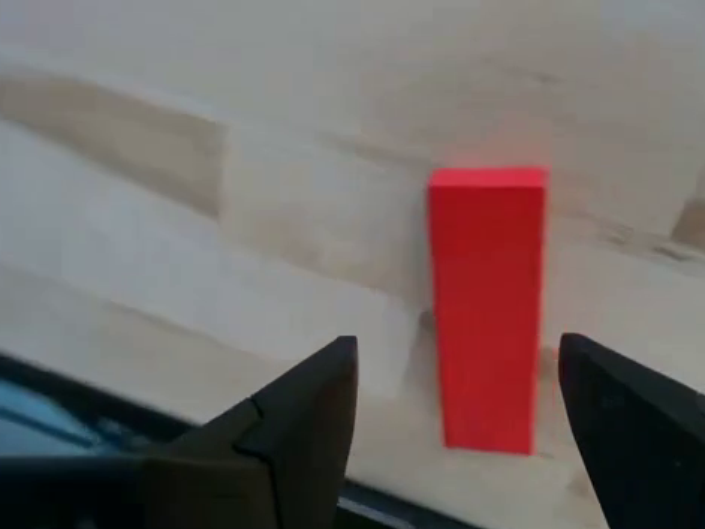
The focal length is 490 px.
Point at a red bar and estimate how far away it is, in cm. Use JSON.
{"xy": [487, 201], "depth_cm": 11.9}
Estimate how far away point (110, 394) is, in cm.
21.7
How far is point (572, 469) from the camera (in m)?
0.173
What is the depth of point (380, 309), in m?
0.159
